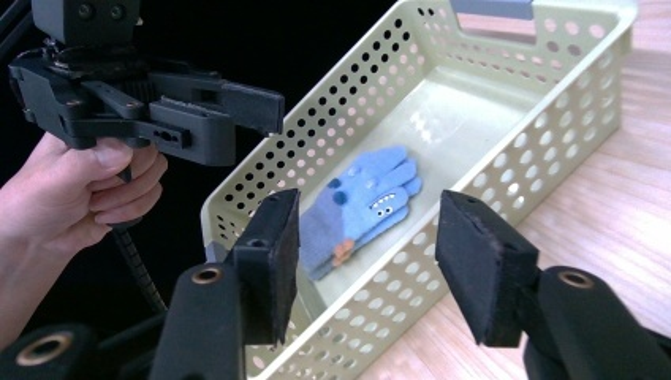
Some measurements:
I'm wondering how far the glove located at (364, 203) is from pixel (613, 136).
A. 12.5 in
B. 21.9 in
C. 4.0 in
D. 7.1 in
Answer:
D
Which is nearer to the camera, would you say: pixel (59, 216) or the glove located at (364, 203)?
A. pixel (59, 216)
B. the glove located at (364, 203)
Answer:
A
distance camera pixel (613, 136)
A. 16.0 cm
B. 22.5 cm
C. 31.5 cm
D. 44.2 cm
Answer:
B
